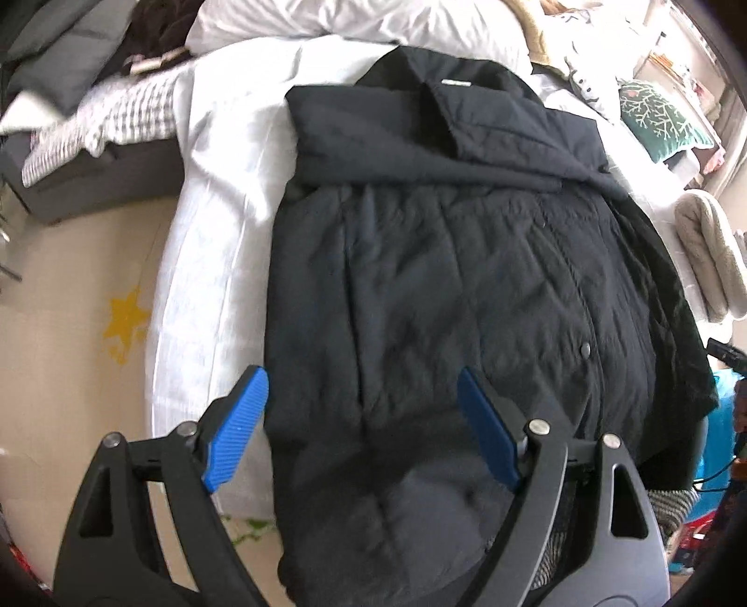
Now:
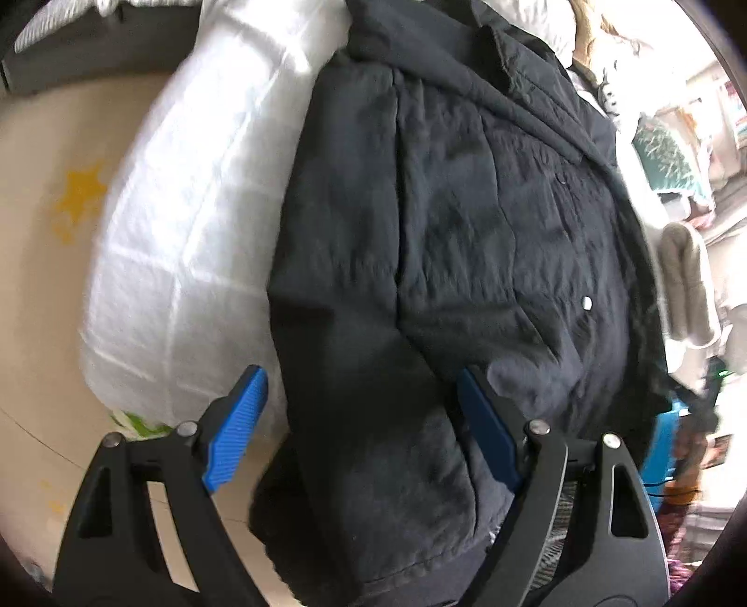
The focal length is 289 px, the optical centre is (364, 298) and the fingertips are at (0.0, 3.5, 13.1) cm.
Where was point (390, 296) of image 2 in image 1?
[354, 418]
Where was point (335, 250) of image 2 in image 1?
[304, 392]
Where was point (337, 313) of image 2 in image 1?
[311, 440]
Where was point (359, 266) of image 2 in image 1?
[325, 400]
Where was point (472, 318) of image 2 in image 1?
[431, 421]
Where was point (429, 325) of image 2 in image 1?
[389, 436]
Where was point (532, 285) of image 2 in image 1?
[509, 364]
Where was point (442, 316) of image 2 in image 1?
[403, 425]
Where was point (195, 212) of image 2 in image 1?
[210, 371]
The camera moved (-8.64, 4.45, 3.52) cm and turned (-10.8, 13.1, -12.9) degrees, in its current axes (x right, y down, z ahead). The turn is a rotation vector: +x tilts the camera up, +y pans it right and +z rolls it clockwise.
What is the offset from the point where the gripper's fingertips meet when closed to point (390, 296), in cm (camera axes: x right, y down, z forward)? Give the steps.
In image 1: (354, 418)
Lens distortion: small
Without the rotation = (354, 418) rotated by (10.8, -13.1, 12.9) degrees = (268, 350)
Disparity in x = 268 - 390 = -122 px
Pixels from centre = 268 - 364 = -96 px
Depth = (focal length * move right - pixels from centre * move ahead) / disparity = (289 * (-8.64) - (-96) * 3.52) / (-122) = (-2496.96 - (-337.92)) / (-122) = -2159.04 / (-122) = 17.7 cm
Right of the camera = (x - centre x) * depth / focal length = (390 - 364) * 17.7 / 289 = 1.6 cm
Down from the camera = (y - centre y) * depth / focal length = (296 - 298) * 17.7 / 289 = -0.1 cm
From the fingertips = (right, down, depth) - fingertips = (1.6, -0.1, 17.7) - (0.0, 3.5, 13.1) = (1.6, -3.6, 4.6) cm
Between the fingers? no
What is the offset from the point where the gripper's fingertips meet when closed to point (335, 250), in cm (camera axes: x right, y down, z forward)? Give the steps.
In image 1: (304, 392)
Lens distortion: small
Without the rotation = (304, 392) rotated by (10.8, -13.1, 12.9) degrees = (220, 316)
Disparity in x = 220 - 335 = -115 px
Pixels from centre = 220 - 364 = -144 px
Depth = (focal length * move right - pixels from centre * move ahead) / disparity = (289 * (-8.64) - (-144) * 3.52) / (-115) = (-2496.96 - (-506.88)) / (-115) = -1990.08 / (-115) = 17.3 cm
Right of the camera = (x - centre x) * depth / focal length = (335 - 364) * 17.3 / 289 = -1.7 cm
Down from the camera = (y - centre y) * depth / focal length = (250 - 298) * 17.3 / 289 = -2.9 cm
From the fingertips = (right, down, depth) - fingertips = (-1.7, -2.9, 17.3) - (0.0, 3.5, 13.1) = (-1.7, -6.4, 4.2) cm
Between the fingers? no
